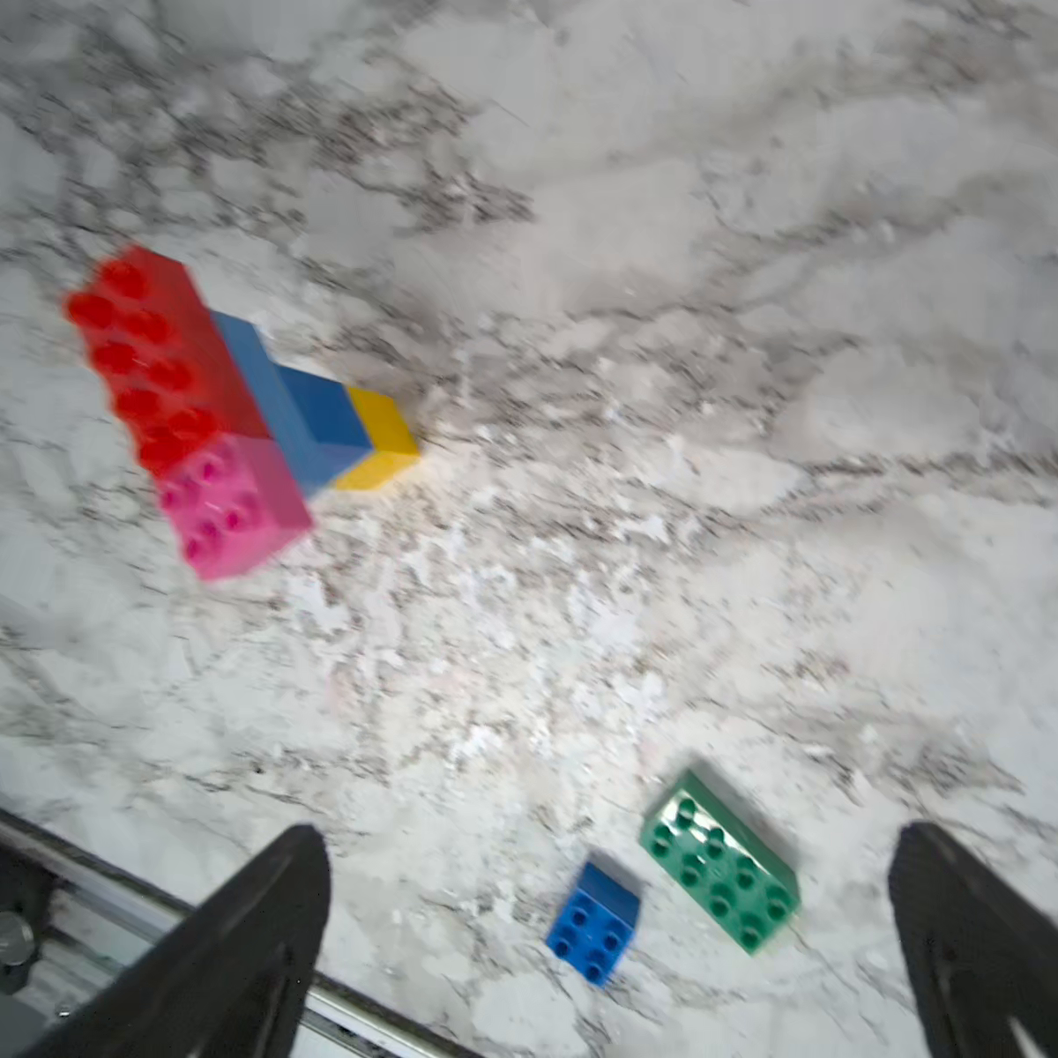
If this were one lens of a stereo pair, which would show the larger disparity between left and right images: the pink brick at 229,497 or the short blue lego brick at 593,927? The pink brick.
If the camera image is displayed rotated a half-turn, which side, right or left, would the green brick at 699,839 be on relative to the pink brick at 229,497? Left.
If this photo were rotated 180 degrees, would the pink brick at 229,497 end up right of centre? Yes.
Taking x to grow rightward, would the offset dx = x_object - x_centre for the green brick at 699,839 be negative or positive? Positive.
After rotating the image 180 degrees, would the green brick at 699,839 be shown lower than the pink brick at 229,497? No.
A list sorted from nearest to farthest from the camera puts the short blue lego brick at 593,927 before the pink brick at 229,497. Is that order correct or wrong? Wrong.
